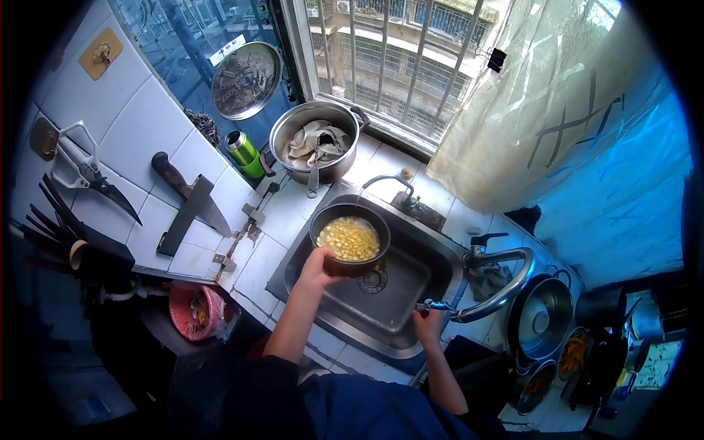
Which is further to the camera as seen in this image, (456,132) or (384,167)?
(384,167)

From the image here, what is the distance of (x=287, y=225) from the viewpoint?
66.0 cm

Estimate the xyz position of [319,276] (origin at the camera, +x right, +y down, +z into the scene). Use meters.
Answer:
(-0.073, 0.102, 0.448)

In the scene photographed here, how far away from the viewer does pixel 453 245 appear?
0.636 meters

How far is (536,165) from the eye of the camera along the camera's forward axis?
1.092ft

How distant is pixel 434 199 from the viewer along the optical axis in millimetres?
670

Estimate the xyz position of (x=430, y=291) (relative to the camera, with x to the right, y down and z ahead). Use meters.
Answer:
(0.285, 0.248, 0.804)

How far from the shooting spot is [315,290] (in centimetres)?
43.5

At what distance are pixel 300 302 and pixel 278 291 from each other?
0.740 feet

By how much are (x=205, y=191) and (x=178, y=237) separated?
127mm

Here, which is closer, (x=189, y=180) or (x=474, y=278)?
(x=189, y=180)

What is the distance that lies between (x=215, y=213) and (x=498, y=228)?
0.850 metres

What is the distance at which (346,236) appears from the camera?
2.033ft

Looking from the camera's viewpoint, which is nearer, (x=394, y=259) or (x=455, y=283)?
(x=455, y=283)

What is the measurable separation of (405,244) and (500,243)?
0.349m

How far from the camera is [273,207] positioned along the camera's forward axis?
0.679 metres

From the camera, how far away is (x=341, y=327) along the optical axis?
58.3cm

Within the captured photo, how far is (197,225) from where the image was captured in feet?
1.472

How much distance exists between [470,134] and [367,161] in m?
0.373

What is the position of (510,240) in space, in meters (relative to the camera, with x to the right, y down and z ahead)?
(0.531, 0.049, 0.642)

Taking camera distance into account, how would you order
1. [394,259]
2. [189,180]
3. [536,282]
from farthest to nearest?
[394,259] → [536,282] → [189,180]

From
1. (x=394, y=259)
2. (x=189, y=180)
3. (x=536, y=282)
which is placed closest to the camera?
(x=189, y=180)

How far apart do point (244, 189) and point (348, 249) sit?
1.101 feet
